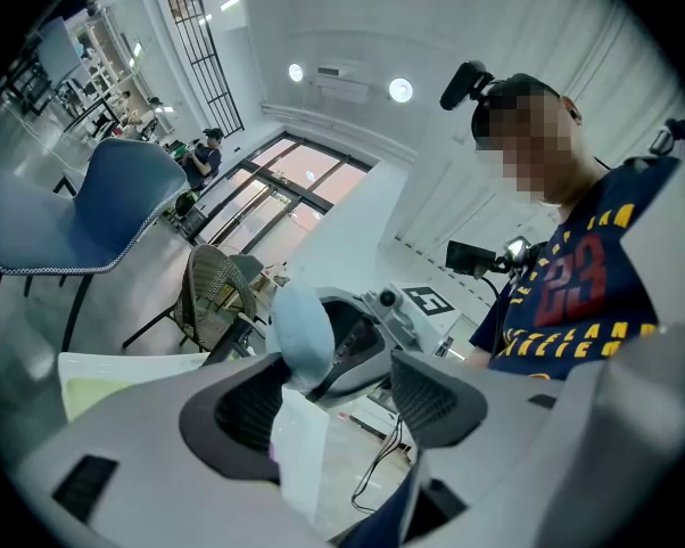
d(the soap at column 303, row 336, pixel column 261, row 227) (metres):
3.86
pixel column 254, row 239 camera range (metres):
3.27
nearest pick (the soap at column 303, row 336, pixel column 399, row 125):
soap at column 303, row 336
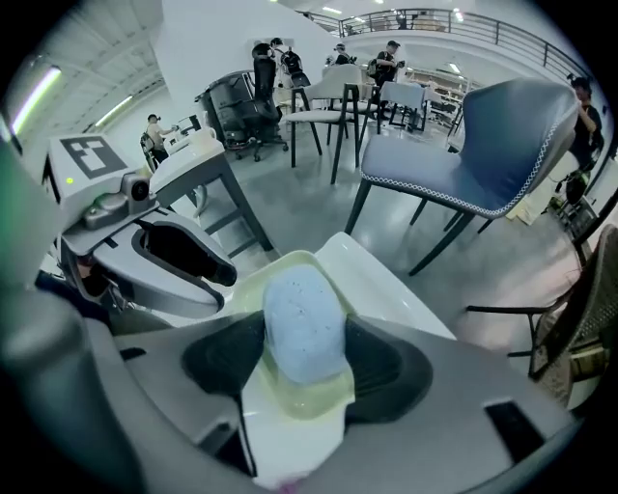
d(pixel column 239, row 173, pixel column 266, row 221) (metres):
0.81
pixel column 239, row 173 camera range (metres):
1.30
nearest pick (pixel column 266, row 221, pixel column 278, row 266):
pixel column 278, row 266
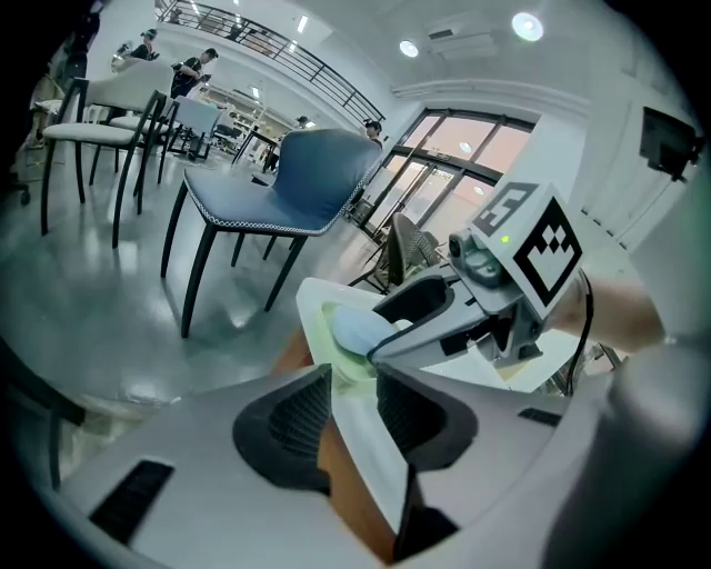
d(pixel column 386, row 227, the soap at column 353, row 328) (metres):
4.08
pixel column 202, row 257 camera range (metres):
0.30
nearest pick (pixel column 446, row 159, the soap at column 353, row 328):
soap at column 353, row 328
